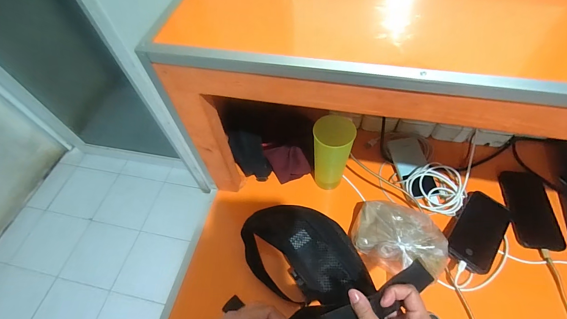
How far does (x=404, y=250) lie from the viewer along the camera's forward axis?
0.464 metres

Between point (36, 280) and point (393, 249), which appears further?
point (36, 280)

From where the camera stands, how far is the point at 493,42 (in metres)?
0.740

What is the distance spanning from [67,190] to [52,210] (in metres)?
0.154

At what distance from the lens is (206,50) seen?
0.350m

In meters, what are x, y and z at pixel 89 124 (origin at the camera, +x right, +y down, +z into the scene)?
(-1.363, -0.244, 2.026)

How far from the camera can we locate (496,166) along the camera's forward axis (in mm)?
627

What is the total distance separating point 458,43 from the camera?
81.3 cm

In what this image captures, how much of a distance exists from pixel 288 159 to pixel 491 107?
0.378 meters

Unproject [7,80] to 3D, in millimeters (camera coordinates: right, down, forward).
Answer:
(-1513, -434, 1589)

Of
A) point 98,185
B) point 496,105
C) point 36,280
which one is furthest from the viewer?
point 98,185

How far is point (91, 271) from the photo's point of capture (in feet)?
4.976

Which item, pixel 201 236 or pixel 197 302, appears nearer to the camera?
pixel 197 302

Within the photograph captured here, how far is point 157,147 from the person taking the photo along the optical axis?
2465mm

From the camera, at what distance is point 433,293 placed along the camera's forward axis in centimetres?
54.6

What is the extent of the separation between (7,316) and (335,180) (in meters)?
1.860

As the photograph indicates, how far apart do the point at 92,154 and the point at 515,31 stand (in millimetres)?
2247

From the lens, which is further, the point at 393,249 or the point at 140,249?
the point at 140,249

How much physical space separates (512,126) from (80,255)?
6.331ft

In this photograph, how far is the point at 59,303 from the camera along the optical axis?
1439 mm

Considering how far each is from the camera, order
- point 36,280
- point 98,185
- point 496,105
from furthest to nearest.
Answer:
point 98,185 → point 36,280 → point 496,105

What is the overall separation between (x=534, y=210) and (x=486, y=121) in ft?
1.314

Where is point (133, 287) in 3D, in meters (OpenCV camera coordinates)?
(-0.759, 0.650, 1.448)
